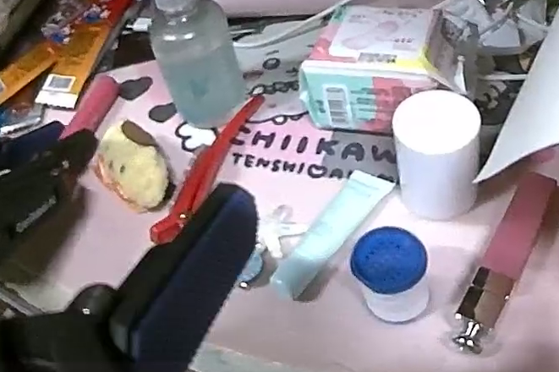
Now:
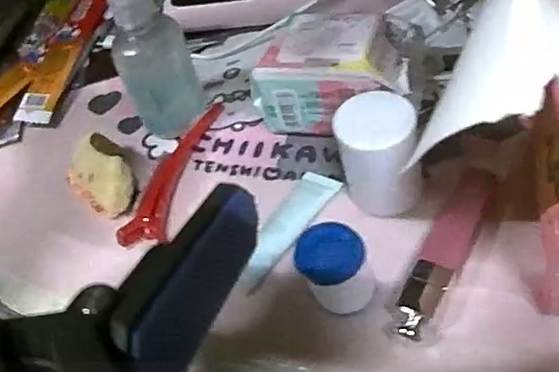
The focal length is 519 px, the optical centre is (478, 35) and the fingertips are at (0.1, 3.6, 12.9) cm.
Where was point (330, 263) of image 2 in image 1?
[389, 269]
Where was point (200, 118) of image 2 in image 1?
[239, 110]
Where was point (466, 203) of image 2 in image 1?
[526, 209]
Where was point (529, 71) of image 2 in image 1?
out of view
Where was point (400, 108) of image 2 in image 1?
[465, 109]
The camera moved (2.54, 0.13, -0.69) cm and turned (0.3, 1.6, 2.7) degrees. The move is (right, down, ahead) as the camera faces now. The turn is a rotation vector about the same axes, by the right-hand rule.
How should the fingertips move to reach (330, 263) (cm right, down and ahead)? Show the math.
Same point in image 1: (389, 269)
Lens distortion: too large to triangulate
Estimated depth ≈ 19.1 cm
Right of the camera ≈ -6.0 cm
Down from the camera ≈ 9.3 cm
From the fingertips = (right, down, depth) − fingertips = (-6.0, 9.3, 19.1) − (0.1, 3.6, 12.9) = (-6.1, 5.7, 6.2) cm
Between the fingers? no
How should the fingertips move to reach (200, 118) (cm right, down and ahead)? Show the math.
Same point in image 1: (239, 110)
Lens distortion: too large to triangulate
Estimated depth ≈ 29.0 cm
Right of the camera ≈ -17.5 cm
Down from the camera ≈ 5.3 cm
From the fingertips = (right, down, depth) − fingertips = (-17.5, 5.3, 29.0) − (0.1, 3.6, 12.9) = (-17.6, 1.7, 16.1) cm
Between the fingers? no
